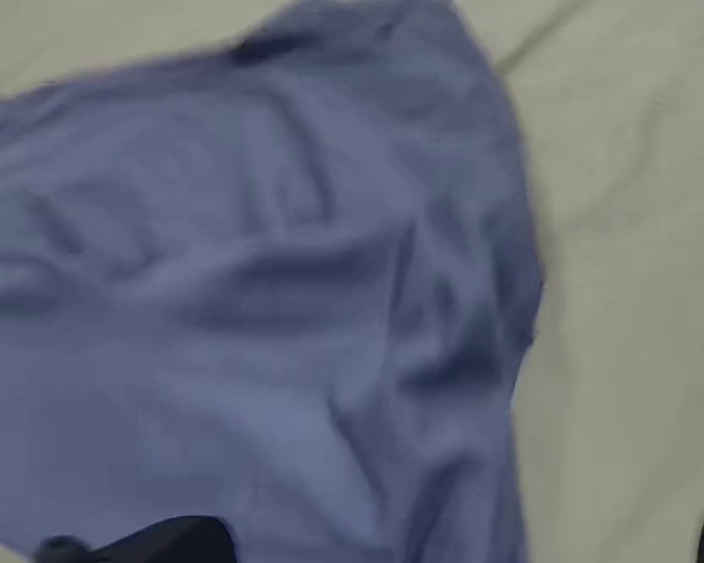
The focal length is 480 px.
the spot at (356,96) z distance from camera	31.5 cm
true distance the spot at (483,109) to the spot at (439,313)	16.0 cm
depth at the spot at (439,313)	20.3 cm
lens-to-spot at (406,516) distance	16.1 cm
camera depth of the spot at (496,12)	39.1 cm
